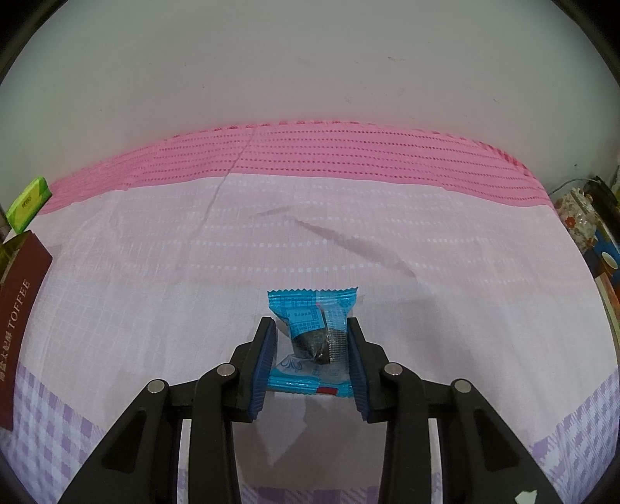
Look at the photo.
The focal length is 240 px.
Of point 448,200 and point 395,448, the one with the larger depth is point 448,200.
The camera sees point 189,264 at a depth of 16.9 cm.
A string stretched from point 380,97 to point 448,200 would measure 16.2 cm.
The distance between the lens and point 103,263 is 17.2 cm.
